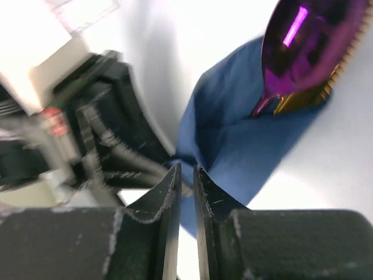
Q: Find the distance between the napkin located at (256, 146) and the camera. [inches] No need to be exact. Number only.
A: 6
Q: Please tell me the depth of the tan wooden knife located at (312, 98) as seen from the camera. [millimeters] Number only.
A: 113
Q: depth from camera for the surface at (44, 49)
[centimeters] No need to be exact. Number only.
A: 12
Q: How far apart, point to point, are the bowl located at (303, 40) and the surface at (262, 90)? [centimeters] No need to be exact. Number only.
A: 3
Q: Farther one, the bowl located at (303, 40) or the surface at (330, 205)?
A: surface at (330, 205)
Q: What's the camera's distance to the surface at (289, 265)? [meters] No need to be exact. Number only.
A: 0.03
